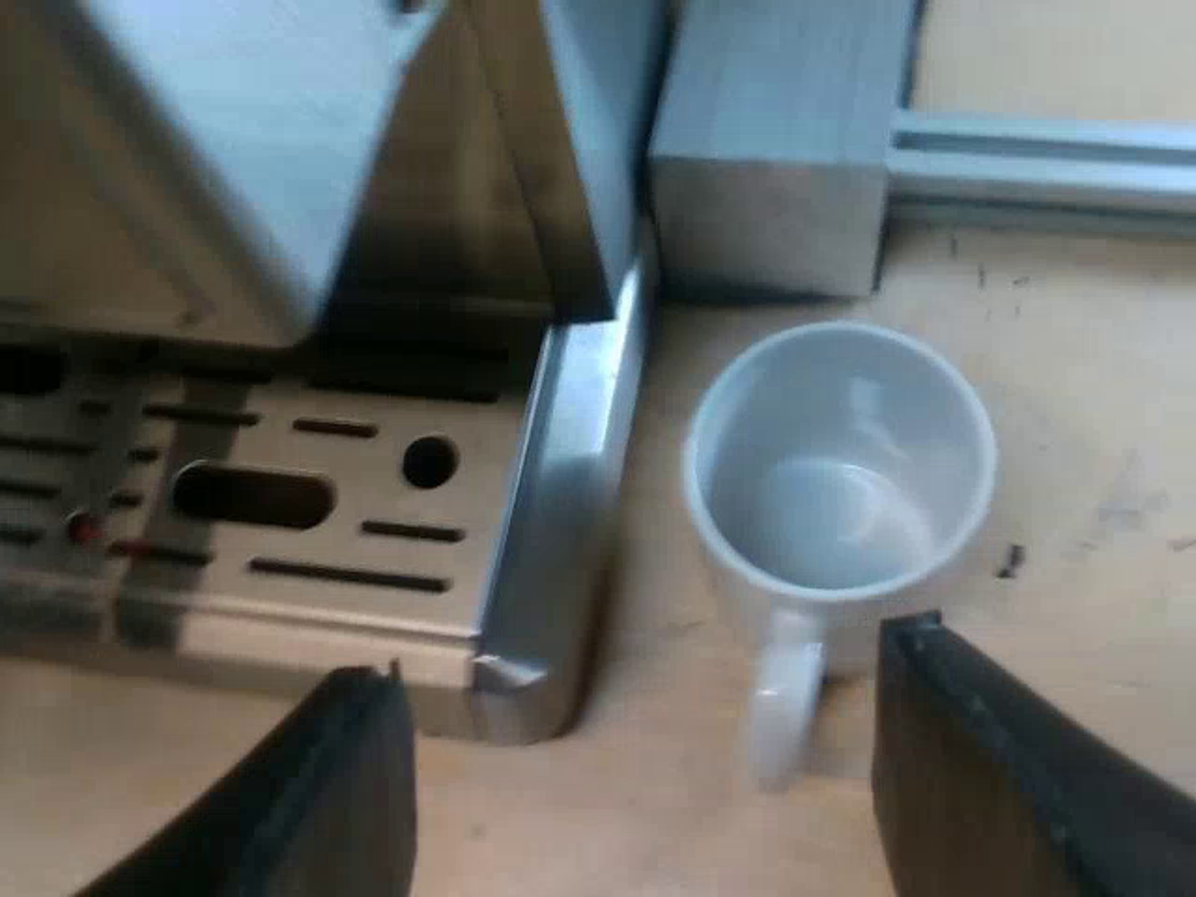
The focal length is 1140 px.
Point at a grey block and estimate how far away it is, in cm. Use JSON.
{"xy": [776, 141], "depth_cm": 37.2}
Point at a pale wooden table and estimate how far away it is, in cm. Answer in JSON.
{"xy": [1103, 468], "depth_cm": 39.5}
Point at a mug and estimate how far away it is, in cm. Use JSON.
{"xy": [838, 477], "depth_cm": 39.5}
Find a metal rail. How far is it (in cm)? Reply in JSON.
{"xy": [1047, 165], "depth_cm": 41.1}
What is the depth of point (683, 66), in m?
0.389
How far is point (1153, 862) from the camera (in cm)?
7.1
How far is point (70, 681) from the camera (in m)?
0.415
